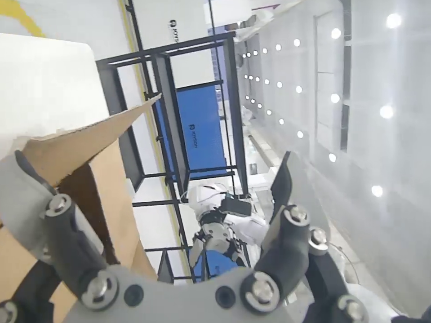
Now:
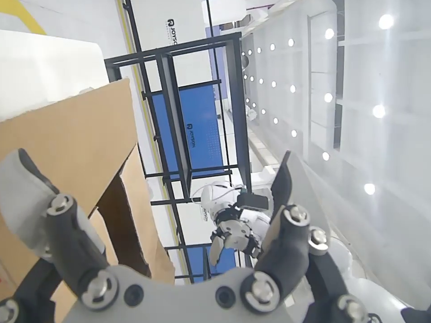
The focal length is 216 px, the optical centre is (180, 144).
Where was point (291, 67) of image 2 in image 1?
[297, 67]
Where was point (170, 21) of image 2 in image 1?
[172, 22]
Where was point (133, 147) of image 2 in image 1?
[107, 145]
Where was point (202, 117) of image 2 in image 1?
[205, 118]
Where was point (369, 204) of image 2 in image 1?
[377, 206]
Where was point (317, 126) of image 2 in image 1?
[323, 127]
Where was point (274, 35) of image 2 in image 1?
[280, 35]
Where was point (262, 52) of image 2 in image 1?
[268, 53]
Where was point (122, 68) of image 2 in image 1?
[120, 69]
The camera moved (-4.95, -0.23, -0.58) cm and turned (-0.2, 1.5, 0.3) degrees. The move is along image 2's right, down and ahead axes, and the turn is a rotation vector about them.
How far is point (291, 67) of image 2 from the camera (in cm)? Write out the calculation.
Same point in image 1: (297, 67)
Lens distortion: small
Corrected for the turn = (297, 67) rotated by (0.2, -1.5, -0.3) degrees = (290, 67)
Shift in x = 290 - 291 = -1 px, too small to triangulate
Depth ≈ 582.0 cm
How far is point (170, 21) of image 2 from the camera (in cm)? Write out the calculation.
Same point in image 1: (172, 22)
Lens distortion: small
Corrected for the turn = (172, 22) rotated by (0.2, -1.5, -0.3) degrees = (166, 21)
Shift in x = 166 - 170 = -4 px, too small to triangulate
Depth ≈ 285.9 cm
